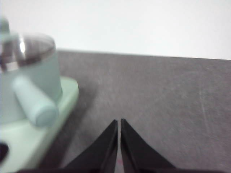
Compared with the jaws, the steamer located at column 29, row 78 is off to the left.
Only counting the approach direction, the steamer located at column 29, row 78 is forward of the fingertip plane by 0.113 m.
